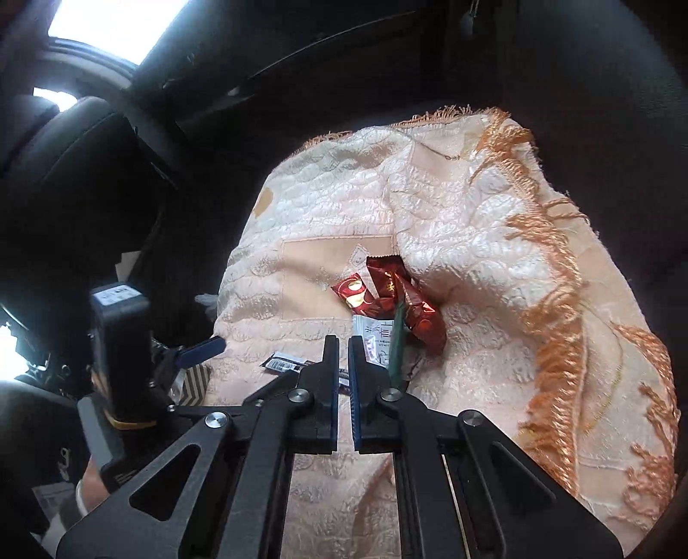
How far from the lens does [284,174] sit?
0.439 m

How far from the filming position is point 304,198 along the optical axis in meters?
0.399

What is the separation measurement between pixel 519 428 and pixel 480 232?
13.1 cm

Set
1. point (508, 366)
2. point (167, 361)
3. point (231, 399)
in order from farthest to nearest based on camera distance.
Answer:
1. point (231, 399)
2. point (167, 361)
3. point (508, 366)

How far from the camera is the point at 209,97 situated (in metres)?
0.431

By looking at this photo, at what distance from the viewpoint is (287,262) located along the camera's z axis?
12.31 inches

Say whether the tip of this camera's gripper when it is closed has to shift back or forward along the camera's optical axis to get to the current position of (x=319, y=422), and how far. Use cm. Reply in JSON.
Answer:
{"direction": "back", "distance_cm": 5.6}

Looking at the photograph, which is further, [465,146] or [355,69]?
[355,69]

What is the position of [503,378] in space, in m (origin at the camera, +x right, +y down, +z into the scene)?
(0.105, 0.063, 0.139)

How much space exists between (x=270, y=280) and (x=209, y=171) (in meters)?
0.489

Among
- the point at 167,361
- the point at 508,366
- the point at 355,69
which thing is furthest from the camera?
the point at 355,69

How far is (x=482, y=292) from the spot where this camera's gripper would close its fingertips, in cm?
9.8

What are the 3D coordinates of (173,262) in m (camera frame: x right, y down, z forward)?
(-0.396, -0.045, 0.533)

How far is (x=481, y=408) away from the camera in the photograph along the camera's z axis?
0.131m

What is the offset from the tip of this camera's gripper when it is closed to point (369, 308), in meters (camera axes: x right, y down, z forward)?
(0.027, -0.009, 0.132)

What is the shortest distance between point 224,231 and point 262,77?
0.453 metres

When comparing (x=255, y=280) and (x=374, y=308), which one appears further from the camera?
(x=255, y=280)

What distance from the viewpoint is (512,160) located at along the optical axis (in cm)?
17.6

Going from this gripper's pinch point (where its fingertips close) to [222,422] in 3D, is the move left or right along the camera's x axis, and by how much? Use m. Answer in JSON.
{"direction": "left", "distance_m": 0.036}

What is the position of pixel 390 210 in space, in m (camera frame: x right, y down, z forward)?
(0.062, -0.088, 0.320)

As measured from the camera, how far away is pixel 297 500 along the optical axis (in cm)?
16.4

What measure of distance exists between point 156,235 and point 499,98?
2.286 ft

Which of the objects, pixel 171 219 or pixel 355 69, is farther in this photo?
pixel 171 219

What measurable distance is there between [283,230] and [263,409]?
29.5cm

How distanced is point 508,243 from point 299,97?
472mm

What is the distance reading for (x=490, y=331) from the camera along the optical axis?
164mm

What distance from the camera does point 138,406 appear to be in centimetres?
9.3
